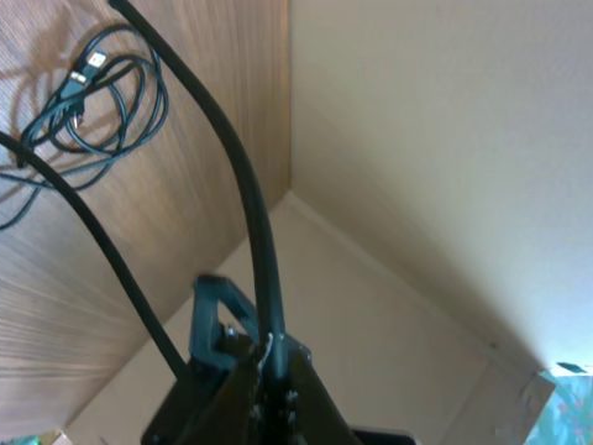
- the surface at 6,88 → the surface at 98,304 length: 42 cm
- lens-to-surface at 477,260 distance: 73 cm
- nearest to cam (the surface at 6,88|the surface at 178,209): the surface at 6,88
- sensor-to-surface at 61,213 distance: 45 cm
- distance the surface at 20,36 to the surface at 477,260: 72 cm
